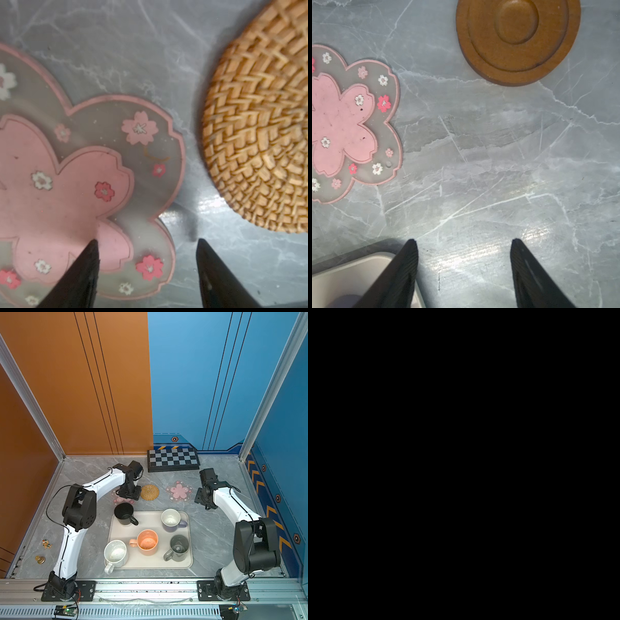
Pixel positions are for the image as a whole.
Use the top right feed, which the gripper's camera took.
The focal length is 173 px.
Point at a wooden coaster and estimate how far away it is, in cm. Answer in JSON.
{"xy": [518, 37], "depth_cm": 16.1}
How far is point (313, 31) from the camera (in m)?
0.18
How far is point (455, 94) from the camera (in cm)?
17.3
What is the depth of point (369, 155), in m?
0.18
